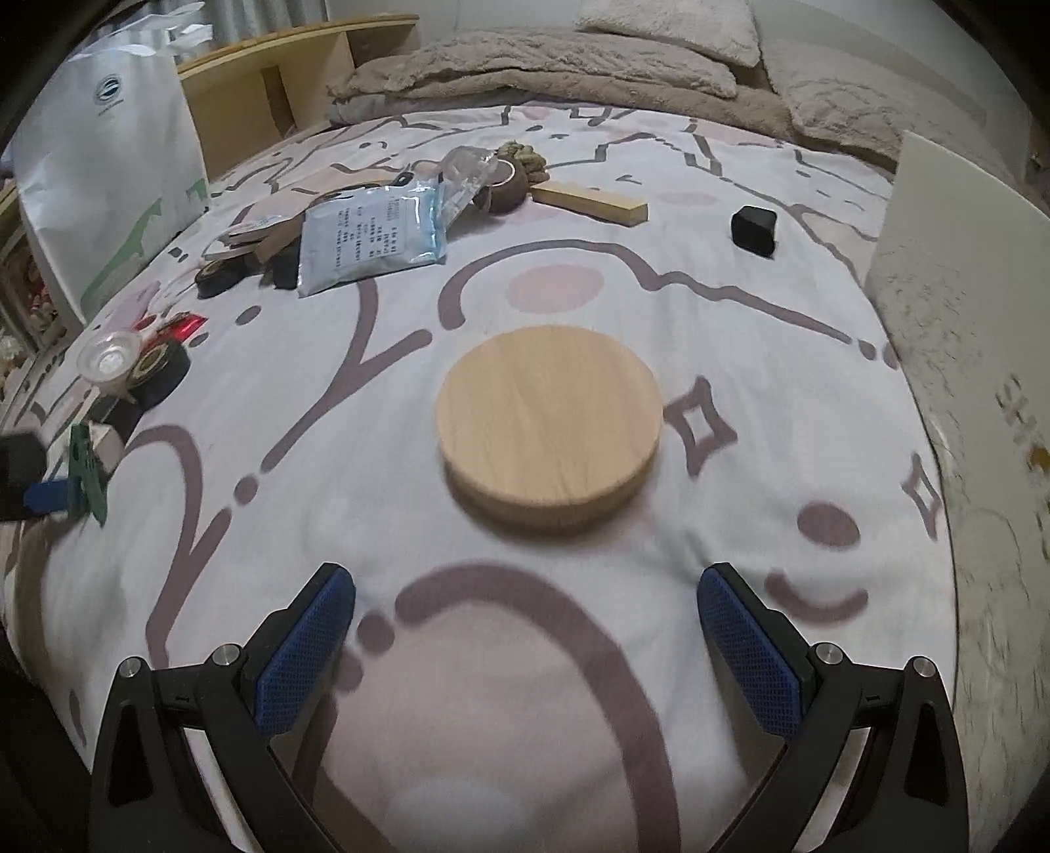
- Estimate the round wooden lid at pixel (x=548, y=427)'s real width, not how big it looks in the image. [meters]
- Somewhere near 0.065 m.
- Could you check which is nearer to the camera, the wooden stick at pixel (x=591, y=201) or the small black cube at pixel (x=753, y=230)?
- The small black cube.
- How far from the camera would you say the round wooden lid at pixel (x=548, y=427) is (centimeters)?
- About 11.0 cm from the camera.
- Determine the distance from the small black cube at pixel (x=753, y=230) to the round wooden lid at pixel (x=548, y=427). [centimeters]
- Just about 18.6 cm.
